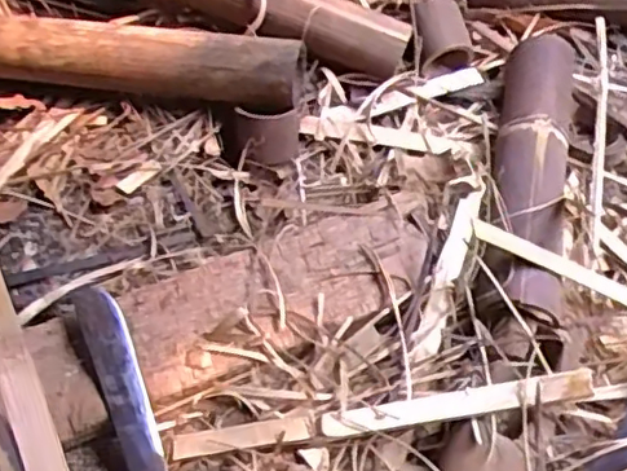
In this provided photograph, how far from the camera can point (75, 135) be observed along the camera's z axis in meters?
0.95

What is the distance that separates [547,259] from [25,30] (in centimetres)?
69.1

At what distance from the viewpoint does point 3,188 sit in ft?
2.98

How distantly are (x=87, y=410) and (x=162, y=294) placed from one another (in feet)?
0.45

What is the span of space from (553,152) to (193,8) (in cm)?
50.2

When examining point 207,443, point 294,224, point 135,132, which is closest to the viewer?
point 207,443

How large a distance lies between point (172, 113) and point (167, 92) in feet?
0.10

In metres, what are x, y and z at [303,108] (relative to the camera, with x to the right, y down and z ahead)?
(-0.013, -0.155, 0.931)

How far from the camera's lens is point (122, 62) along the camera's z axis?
0.92 metres

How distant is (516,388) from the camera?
0.69m

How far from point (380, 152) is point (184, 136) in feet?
0.77

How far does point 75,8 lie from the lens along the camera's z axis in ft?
3.52

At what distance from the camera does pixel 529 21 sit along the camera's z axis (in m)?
0.99

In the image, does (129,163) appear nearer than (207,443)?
No

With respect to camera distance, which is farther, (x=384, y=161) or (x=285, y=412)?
(x=384, y=161)

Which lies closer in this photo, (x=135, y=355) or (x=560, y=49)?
(x=135, y=355)

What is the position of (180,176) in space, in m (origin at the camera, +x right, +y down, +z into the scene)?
(-0.159, -0.070, 0.904)

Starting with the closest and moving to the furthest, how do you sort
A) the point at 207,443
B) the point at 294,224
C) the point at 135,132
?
the point at 207,443, the point at 294,224, the point at 135,132

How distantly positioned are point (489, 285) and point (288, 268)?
20.1 centimetres

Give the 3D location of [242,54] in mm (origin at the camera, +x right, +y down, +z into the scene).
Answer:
(-81, -206, 874)

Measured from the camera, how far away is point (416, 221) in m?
0.81

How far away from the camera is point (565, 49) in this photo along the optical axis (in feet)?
3.17

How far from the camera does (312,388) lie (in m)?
0.73
